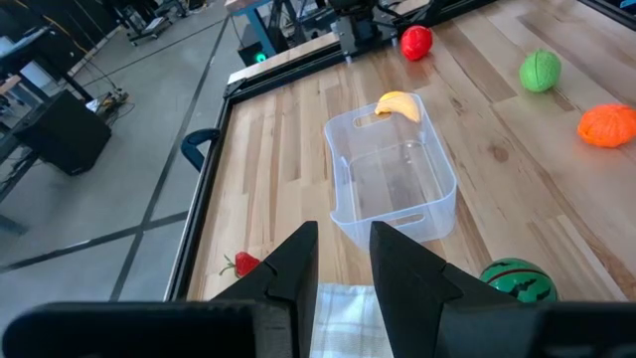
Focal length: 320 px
[request] Exercise: find the lateral displacement from the fingertips to the strawberry at column 243, row 264. No need to be exact. Use a full sentence.
[reply] Taken left-right from the claw, the strawberry at column 243, row 264 is located 12 centimetres to the left.
[request] Which direction, up or down in its own view, must the hand go to point right at the strawberry at column 243, row 264? Use a full sentence.
[reply] In the camera picture, the vertical way to aim at the strawberry at column 243, row 264 is down.
[request] How far must the jaws travel forward to reach the level of the strawberry at column 243, row 264? No need to be exact. Use a full sentence.
[reply] The forward distance from the fingertips along the gripper's axis to the strawberry at column 243, row 264 is 29 centimetres.
